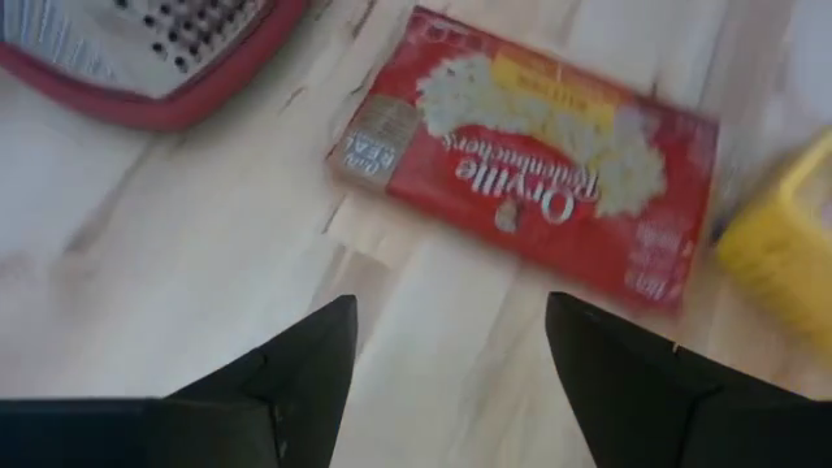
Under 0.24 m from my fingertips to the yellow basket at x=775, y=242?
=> yep
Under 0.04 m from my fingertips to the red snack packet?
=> nope
